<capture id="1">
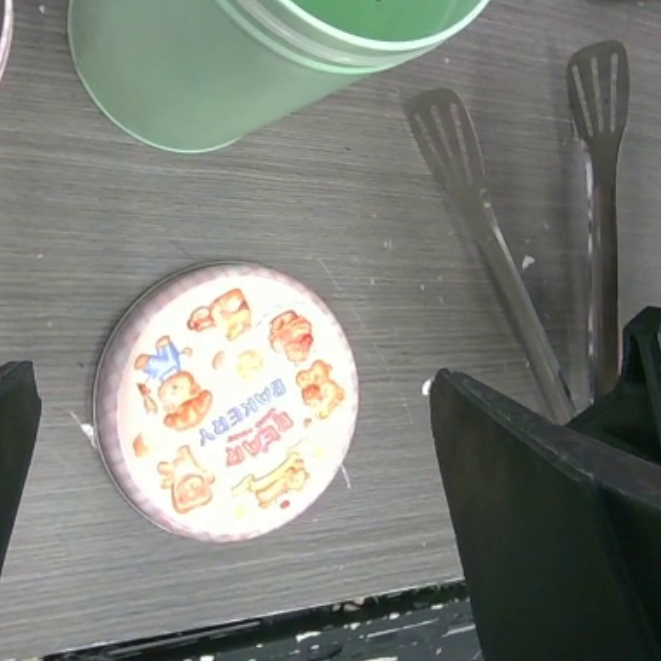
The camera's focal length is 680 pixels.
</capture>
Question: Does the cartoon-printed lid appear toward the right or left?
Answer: left

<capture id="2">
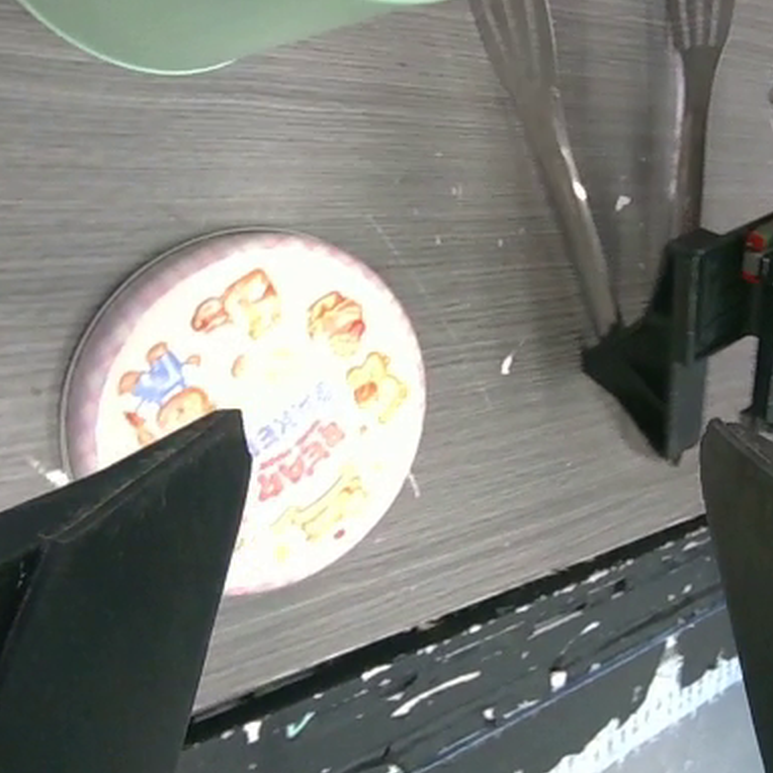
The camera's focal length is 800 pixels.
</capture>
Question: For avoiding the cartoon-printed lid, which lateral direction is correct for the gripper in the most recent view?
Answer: right

